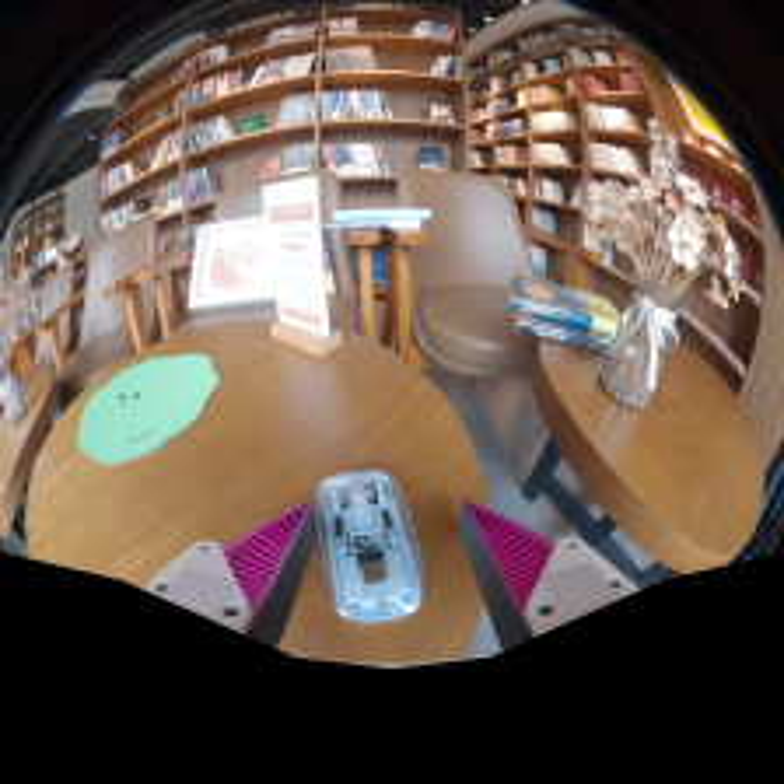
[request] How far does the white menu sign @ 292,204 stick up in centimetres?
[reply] 20.8 centimeters.
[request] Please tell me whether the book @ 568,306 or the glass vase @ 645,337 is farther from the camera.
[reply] The book.
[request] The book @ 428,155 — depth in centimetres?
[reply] 148.2 centimeters.
